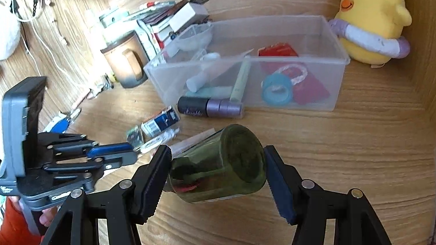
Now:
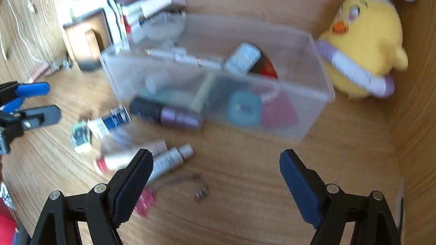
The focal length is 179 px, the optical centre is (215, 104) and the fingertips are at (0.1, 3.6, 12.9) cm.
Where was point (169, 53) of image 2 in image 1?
[203, 59]
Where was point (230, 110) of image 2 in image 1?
[266, 94]
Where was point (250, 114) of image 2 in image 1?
[283, 94]
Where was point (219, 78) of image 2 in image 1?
[251, 69]
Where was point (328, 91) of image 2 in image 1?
[344, 59]
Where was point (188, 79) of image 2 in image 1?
[222, 73]
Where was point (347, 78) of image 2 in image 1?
[363, 47]
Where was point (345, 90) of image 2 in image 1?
[366, 60]
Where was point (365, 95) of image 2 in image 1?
[385, 60]
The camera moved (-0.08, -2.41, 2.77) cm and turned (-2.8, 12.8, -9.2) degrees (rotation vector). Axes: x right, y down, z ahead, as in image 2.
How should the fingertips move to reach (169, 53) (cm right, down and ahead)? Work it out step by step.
Match in image 1: (203, 59)
Lens distortion: too large to triangulate
Depth ~ 26.4 cm
Right of the camera ~ -7.2 cm
Down from the camera ~ -7.9 cm
From the fingertips = (right, down, depth) - fingertips = (-7.2, -7.9, 26.4) - (0.1, 3.6, 12.9) = (-7.3, -11.5, 13.5) cm
Is that point where the fingertips would close? no
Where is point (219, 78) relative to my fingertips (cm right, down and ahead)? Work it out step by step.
Match in image 1: (251, 69)
Lens distortion: too large to triangulate
Depth ~ 15.5 cm
Right of the camera = (x - centre x) * depth / focal length = (219 - 215) * 15.5 / 179 = 0.3 cm
Down from the camera = (y - centre y) * depth / focal length = (78 - 104) * 15.5 / 179 = -2.3 cm
From the fingertips = (right, down, depth) - fingertips = (0.3, -2.3, 15.5) - (0.1, 3.6, 12.9) = (0.2, -5.9, 2.6) cm
Is that point where the fingertips would close? no
